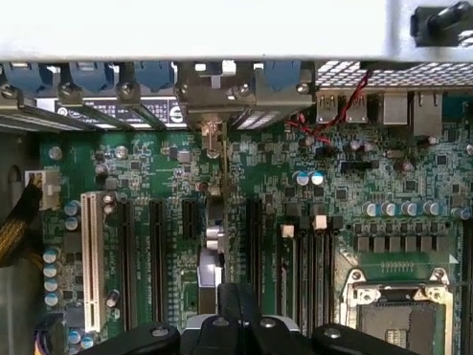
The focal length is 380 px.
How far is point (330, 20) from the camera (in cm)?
8.9
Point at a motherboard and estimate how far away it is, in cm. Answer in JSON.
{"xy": [343, 224], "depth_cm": 24.4}
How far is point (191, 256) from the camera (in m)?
0.243
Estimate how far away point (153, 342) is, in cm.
9.6
